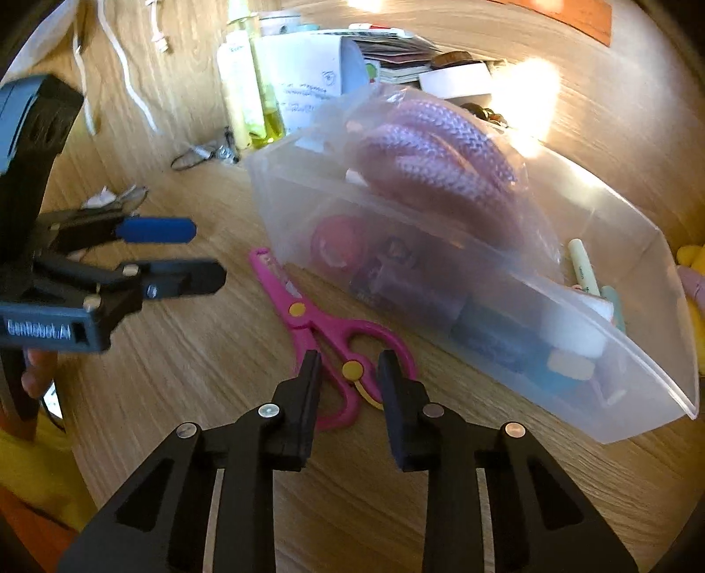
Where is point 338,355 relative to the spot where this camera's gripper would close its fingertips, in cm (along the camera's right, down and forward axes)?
(-0.6, -0.5, 0.5)

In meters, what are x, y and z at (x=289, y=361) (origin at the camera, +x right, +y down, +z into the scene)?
(-0.030, 0.035, 0.136)

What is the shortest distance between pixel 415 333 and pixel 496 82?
0.297 m

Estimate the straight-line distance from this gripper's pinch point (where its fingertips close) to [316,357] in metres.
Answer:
0.025

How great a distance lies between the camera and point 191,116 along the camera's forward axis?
0.929 feet

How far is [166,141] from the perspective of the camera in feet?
0.912

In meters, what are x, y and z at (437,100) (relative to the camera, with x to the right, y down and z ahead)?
(0.026, -0.056, 0.061)

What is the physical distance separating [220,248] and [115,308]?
125mm

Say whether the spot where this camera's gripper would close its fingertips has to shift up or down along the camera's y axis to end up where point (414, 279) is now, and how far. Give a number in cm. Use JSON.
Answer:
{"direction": "up", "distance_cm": 4.2}

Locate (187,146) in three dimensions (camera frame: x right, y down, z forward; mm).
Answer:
(-237, -215, 309)

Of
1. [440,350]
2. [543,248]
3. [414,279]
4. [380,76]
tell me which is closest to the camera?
[543,248]

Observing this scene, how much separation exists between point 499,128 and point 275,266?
194 millimetres

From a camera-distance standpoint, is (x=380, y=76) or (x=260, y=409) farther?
(x=380, y=76)

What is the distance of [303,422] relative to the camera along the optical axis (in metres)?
0.077

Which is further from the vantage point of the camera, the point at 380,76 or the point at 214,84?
the point at 214,84

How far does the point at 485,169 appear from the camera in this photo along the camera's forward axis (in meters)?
0.062

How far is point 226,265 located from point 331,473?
0.147 meters

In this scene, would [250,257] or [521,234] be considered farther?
[250,257]

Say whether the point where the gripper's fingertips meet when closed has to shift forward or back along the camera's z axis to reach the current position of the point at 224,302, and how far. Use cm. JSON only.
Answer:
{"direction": "forward", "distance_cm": 2.9}

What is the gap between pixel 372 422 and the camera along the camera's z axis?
11.6 cm

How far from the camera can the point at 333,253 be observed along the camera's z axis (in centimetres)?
13.4

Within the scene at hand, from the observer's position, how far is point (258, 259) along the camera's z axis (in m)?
0.169

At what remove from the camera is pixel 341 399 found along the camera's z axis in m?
0.123

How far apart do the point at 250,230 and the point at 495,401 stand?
0.201 meters

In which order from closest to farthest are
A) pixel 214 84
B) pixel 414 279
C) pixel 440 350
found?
pixel 414 279
pixel 440 350
pixel 214 84

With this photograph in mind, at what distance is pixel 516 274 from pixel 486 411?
0.080 m

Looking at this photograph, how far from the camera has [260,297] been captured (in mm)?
160
